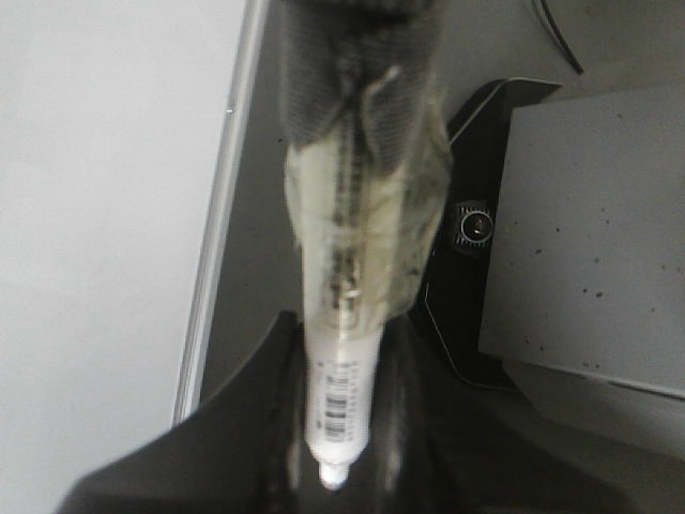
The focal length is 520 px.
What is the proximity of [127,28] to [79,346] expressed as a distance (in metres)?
0.15

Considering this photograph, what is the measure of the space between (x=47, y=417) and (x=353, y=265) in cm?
24.0

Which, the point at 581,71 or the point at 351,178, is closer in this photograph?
the point at 351,178

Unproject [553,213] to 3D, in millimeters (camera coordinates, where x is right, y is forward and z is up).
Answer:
(273, 685, 25)

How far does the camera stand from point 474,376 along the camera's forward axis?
0.89 m

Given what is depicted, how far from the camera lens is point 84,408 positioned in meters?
0.26

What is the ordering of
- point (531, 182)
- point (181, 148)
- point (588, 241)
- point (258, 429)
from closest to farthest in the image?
point (258, 429) < point (181, 148) < point (588, 241) < point (531, 182)

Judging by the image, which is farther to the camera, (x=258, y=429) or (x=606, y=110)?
(x=606, y=110)

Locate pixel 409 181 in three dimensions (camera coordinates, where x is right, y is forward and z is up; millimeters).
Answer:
(9, 73, 7)

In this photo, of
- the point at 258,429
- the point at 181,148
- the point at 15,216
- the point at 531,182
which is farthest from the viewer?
the point at 531,182

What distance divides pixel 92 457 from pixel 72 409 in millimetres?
27

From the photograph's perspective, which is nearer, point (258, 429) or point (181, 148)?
point (258, 429)

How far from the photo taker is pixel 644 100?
58.2cm

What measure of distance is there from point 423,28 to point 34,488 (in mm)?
285

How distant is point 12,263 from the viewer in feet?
0.78

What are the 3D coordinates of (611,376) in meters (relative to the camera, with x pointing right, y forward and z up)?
(0.282, 0.557, -0.151)

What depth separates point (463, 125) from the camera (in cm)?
91.5

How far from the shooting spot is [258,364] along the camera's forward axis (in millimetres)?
90

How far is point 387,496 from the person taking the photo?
80 millimetres

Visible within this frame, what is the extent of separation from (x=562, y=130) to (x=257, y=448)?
721 mm

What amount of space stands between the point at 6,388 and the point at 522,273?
24.64 inches

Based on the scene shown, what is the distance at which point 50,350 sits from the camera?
0.810 feet

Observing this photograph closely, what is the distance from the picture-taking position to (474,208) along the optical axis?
832 millimetres
